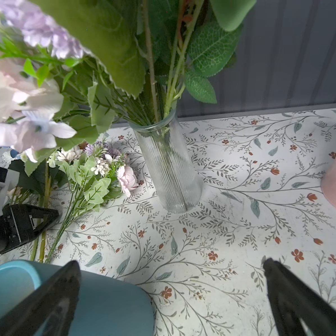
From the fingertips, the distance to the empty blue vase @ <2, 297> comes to 15.9 cm.
